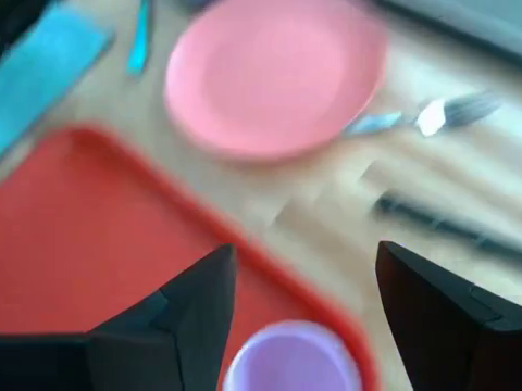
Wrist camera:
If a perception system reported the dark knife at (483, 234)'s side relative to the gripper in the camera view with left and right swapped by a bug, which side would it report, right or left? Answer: left
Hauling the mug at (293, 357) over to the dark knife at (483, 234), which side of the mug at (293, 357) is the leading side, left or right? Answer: right
